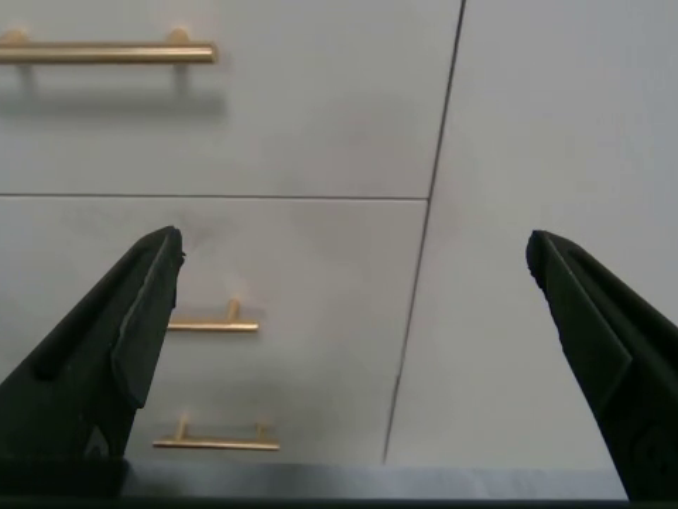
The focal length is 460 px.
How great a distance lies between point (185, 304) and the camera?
420 mm

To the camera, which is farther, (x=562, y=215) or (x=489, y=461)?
(x=489, y=461)

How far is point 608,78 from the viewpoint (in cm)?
28.5

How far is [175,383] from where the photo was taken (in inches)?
20.32

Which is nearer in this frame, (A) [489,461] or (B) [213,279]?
(B) [213,279]

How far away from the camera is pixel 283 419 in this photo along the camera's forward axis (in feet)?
1.919

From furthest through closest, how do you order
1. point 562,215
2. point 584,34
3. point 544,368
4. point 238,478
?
point 238,478 > point 544,368 > point 562,215 > point 584,34

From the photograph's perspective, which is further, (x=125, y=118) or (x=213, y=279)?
(x=213, y=279)

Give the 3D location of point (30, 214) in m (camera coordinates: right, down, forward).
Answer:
(-0.231, -0.030, 0.337)

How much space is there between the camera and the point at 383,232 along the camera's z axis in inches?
14.44

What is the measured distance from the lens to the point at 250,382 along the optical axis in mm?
518

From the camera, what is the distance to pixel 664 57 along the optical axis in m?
0.276

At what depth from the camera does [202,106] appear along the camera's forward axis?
11.23 inches

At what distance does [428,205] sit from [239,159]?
0.470 ft

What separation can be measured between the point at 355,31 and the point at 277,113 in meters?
0.068

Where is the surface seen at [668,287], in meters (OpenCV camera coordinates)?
(0.299, 0.030, 0.428)

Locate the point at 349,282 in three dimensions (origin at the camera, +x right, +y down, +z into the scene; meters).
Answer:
(0.009, 0.024, 0.406)

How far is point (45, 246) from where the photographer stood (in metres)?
0.361

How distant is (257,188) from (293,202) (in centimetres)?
2.8

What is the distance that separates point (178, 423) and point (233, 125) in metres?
0.440

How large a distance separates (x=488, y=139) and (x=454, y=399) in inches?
14.22

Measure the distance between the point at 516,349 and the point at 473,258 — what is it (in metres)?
0.158

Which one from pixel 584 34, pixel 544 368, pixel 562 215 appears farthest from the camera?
pixel 544 368
